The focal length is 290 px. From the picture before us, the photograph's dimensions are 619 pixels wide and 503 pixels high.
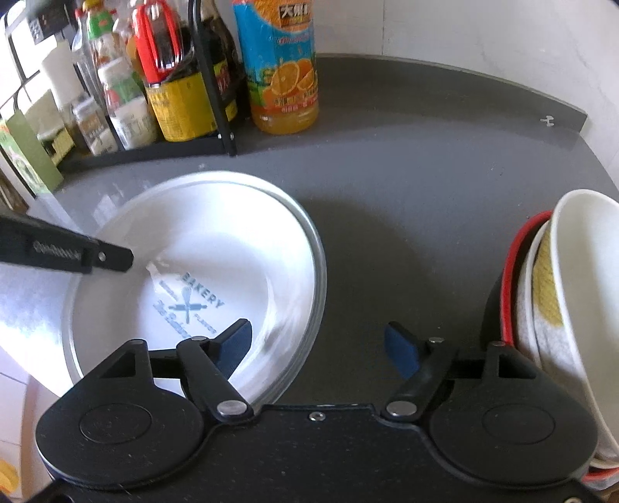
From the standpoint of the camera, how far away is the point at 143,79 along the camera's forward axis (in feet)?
0.843

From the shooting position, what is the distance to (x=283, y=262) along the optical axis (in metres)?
0.172

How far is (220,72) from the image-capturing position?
0.851 ft

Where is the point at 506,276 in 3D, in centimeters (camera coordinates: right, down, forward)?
(9.2, 0.9, 12.0)

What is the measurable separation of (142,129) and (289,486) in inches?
16.29

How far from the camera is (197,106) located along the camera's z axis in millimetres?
263

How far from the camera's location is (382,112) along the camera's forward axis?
349 mm

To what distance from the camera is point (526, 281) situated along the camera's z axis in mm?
108

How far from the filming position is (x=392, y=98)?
1.228 feet

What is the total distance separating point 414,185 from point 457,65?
28.7 centimetres

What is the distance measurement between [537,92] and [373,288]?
483 millimetres

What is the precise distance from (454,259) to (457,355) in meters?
0.155

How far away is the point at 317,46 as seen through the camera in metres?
0.369

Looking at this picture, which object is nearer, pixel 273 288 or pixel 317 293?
pixel 317 293

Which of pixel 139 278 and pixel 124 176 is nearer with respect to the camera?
pixel 139 278

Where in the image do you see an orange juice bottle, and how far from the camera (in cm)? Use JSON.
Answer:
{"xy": [284, 77], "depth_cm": 26.0}

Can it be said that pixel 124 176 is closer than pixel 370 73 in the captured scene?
Yes

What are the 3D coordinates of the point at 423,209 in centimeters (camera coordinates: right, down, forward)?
(9.6, -4.4, 24.9)
